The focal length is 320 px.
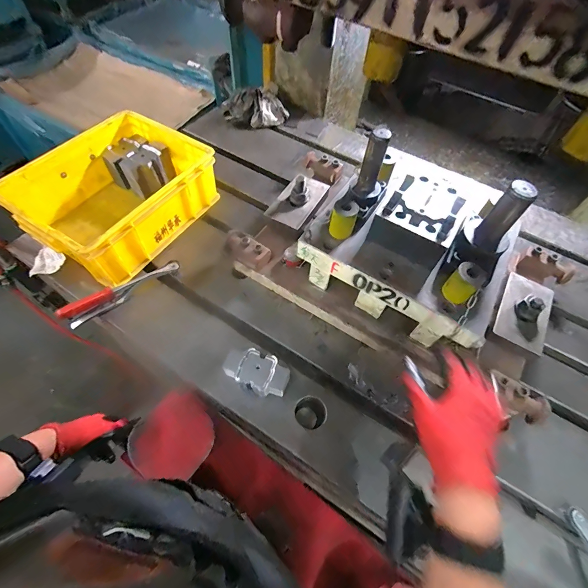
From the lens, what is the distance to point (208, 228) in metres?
0.69

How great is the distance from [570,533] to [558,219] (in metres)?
0.74

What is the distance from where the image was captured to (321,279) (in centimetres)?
60.0

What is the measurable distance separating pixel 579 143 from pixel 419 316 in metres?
0.30

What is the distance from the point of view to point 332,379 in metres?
0.55

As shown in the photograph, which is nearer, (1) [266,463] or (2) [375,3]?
(2) [375,3]

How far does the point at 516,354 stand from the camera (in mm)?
561

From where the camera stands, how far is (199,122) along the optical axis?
101.1 centimetres

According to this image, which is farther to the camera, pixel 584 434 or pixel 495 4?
pixel 584 434

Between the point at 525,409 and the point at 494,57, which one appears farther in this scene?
the point at 525,409

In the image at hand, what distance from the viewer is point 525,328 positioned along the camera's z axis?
561mm

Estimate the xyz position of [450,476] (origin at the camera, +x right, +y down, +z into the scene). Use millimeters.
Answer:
(148, 173, 306)

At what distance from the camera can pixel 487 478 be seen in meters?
0.30

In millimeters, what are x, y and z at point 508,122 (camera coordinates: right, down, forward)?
(1107, -884, 1668)

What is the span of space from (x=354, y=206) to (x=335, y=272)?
0.11 m

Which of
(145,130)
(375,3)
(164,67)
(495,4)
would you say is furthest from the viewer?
(164,67)

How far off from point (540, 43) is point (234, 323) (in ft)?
1.74

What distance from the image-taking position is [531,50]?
9.55 inches

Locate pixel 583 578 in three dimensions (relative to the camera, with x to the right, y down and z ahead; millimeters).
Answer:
(389, 381, 433)

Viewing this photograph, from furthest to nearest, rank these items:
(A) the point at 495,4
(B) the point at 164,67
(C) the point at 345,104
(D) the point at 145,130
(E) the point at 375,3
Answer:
(B) the point at 164,67 → (C) the point at 345,104 → (D) the point at 145,130 → (E) the point at 375,3 → (A) the point at 495,4

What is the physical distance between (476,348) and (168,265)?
1.971 ft

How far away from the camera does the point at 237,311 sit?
64.5 centimetres

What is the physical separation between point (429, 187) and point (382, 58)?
27.1 centimetres
